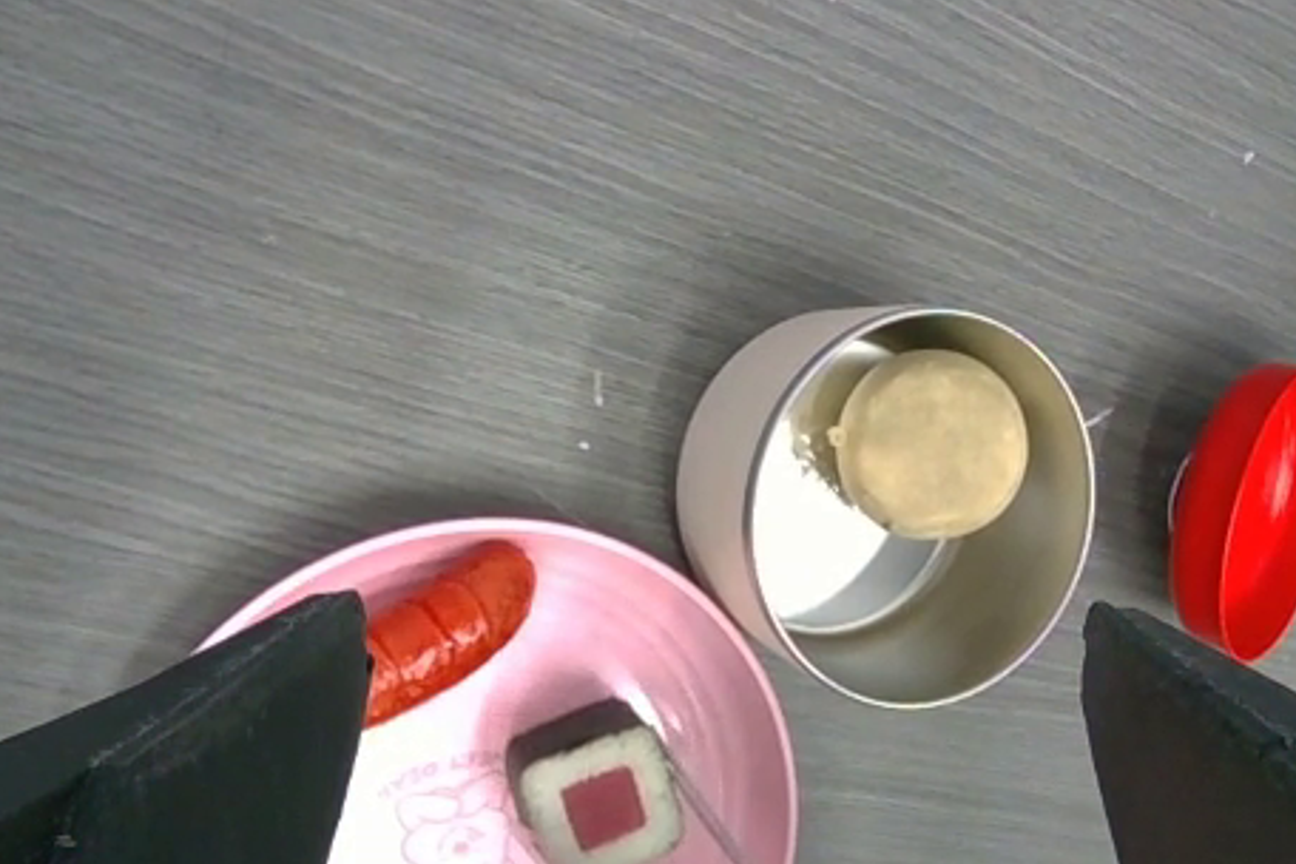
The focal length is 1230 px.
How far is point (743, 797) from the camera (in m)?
0.389
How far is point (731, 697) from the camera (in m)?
0.378
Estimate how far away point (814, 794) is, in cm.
41.9
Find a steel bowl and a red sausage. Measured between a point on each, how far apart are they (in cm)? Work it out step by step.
Steel bowl: at (731, 495), depth ≈ 33.5 cm
Red sausage: at (447, 623), depth ≈ 33.3 cm
Difference in the image plane ≈ 8.4 cm
Depth difference = 33.5 - 33.3 = 0.2 cm
Total distance = √(difference in the image plane² + depth difference²) = √(8.4² + 0.2²) = 8.4 cm
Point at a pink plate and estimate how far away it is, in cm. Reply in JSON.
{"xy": [720, 709], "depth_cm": 38.2}
